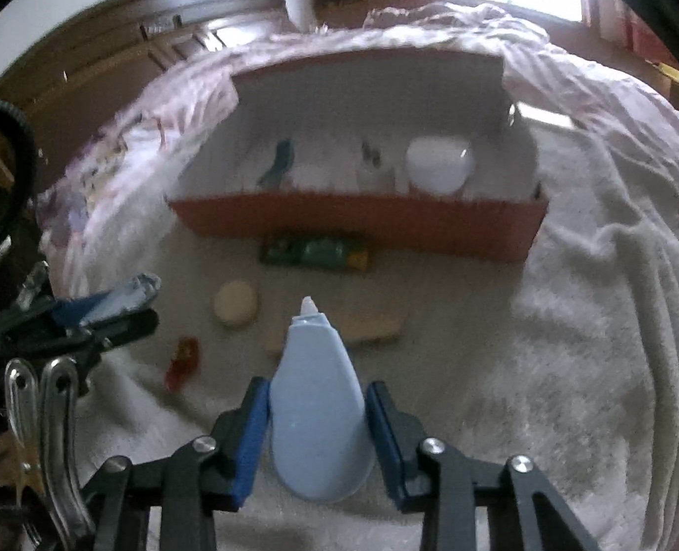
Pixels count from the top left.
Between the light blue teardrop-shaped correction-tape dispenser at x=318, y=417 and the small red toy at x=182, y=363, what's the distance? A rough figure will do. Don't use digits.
Twelve centimetres

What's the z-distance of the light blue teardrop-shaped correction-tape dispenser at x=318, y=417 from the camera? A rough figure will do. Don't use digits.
Ten centimetres

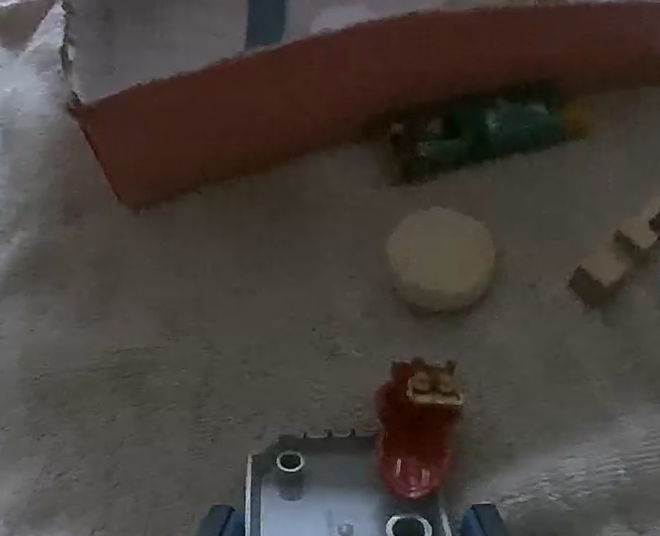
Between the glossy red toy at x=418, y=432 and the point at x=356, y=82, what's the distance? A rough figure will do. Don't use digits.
Eleven centimetres

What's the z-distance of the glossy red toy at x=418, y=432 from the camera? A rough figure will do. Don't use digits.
Twelve centimetres

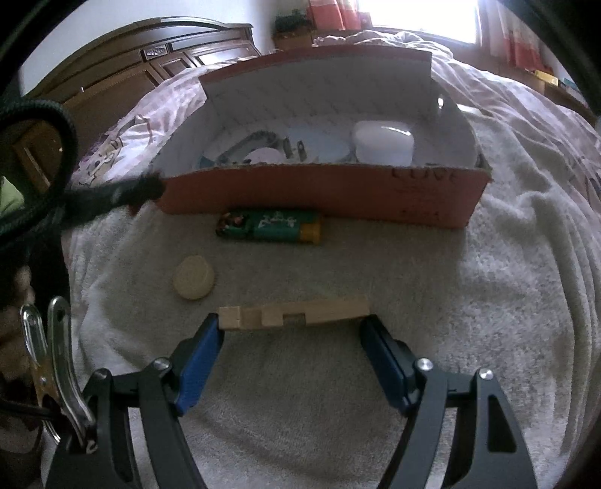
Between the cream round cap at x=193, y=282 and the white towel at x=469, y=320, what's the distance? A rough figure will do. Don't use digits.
Eighteen centimetres

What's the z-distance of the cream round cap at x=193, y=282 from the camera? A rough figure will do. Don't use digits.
Fifteen centimetres

